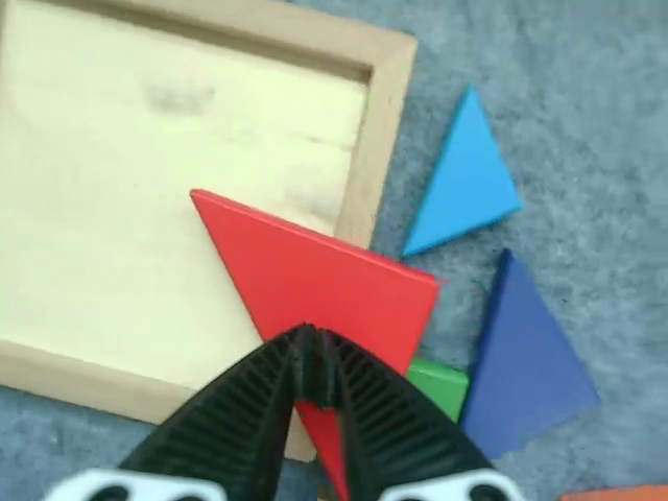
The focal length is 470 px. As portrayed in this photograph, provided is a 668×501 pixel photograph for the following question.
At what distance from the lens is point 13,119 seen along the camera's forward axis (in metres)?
0.123

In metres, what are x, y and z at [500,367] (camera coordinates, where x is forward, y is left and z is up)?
(0.125, -0.041, -0.031)

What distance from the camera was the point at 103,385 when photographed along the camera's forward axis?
13.2 cm

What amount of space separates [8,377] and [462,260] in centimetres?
12.9

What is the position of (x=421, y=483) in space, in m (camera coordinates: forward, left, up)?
(0.075, -0.012, -0.037)

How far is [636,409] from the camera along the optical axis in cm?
12.8

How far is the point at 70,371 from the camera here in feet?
0.432

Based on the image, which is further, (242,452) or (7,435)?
(7,435)

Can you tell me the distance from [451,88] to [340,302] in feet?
0.195

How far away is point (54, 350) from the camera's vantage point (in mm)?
132

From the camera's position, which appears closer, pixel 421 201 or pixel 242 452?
pixel 242 452

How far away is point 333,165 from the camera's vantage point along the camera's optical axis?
0.121 metres

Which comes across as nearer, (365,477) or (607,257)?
(365,477)

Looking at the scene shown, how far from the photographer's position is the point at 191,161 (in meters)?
0.123

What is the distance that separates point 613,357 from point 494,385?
0.032 metres

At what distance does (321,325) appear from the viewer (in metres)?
0.123

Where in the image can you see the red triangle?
(313,278)

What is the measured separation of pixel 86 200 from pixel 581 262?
0.130 m
